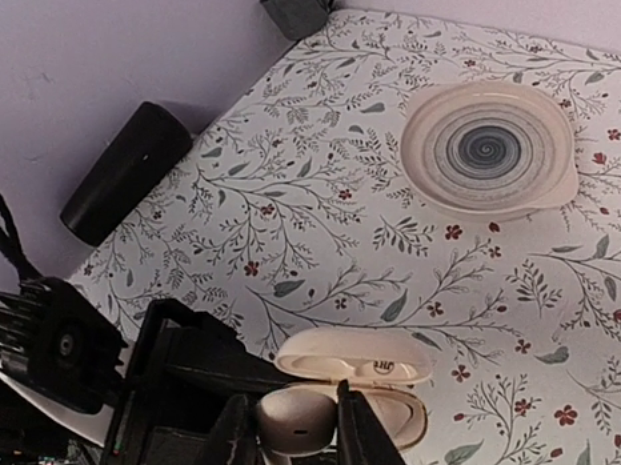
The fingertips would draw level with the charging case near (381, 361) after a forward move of 0.035 m.
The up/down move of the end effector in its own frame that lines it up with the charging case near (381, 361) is 0.023 m down.
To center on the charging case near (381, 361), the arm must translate right.
